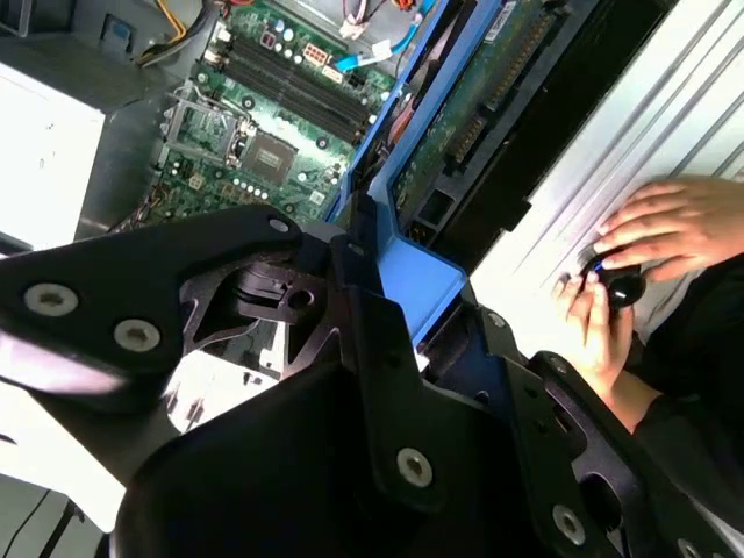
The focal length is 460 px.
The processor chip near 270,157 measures four centimetres across.
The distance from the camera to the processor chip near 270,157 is forty-four centimetres.
